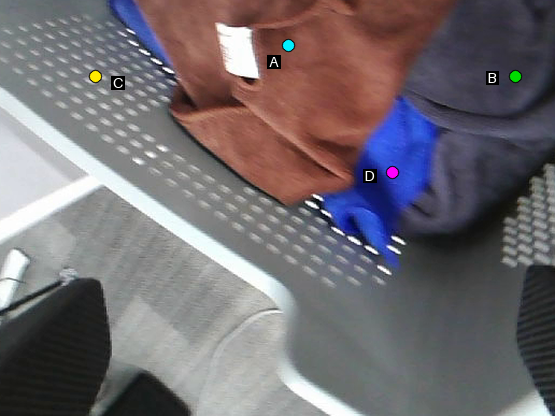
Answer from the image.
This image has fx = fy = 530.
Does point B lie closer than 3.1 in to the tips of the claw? No.
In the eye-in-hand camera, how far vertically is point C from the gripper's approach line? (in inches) 0.5 in up.
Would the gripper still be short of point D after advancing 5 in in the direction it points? Yes.
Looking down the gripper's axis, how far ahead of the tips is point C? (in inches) 8.5 in.
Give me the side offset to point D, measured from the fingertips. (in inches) 1.9 in to the right.
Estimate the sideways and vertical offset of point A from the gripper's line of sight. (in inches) 0.3 in to the left / 1.4 in up.
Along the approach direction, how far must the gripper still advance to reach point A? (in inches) 7.4 in.
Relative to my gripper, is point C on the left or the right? Left.
